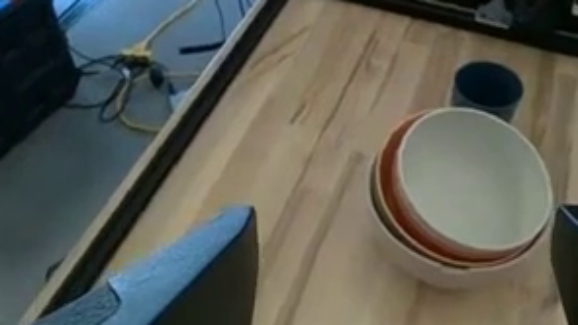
(1) Is the white bowl at (475, 181) less than 20 cm wide? Answer yes or no.
Solution: yes
(2) The white bowl at (475, 181) stays where it is. Does the small dark blue cup need to move up or down in the image to get there?
Solution: down
